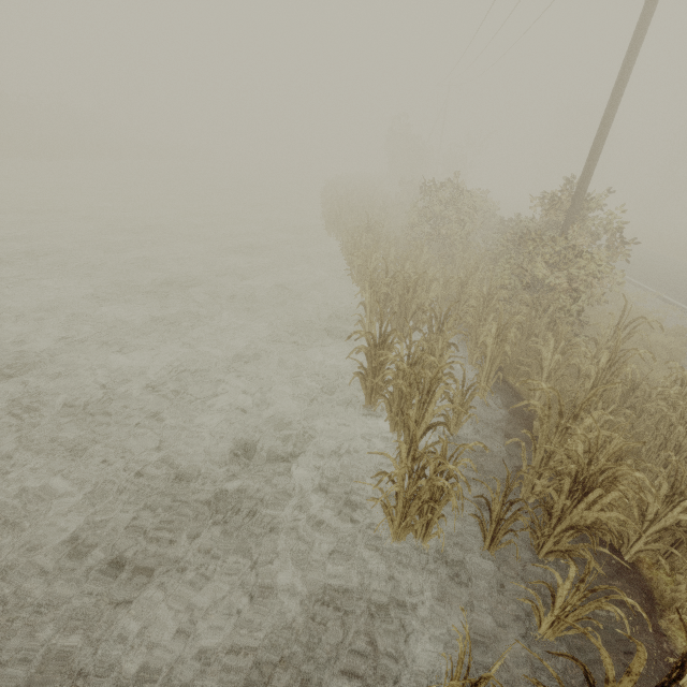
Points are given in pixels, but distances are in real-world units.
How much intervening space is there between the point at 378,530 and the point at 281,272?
9.94 meters

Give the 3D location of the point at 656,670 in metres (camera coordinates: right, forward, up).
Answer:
(2.96, 3.25, -3.10)

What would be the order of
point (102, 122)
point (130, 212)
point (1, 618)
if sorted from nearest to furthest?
point (1, 618) → point (130, 212) → point (102, 122)

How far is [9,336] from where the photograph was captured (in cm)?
691

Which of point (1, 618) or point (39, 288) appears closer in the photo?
point (1, 618)

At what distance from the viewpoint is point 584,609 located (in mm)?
2996

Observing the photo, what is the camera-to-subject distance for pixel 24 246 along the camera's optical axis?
1157 cm

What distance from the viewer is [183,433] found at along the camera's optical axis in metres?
5.27

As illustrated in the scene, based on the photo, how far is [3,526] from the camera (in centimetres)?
379

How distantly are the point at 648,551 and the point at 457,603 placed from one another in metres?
2.28

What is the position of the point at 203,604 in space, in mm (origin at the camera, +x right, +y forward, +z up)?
(-1381, 3387, -2577)

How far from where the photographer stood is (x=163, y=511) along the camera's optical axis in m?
4.16

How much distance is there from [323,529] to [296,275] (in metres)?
9.54

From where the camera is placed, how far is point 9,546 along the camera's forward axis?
3.62m

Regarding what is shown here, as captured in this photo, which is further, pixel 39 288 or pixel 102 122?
pixel 102 122

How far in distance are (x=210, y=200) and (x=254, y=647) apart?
2662 cm

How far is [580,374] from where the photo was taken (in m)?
6.57

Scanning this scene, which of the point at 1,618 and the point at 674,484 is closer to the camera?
the point at 1,618

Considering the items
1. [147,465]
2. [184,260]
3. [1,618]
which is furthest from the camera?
[184,260]

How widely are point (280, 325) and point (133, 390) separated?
3.70m
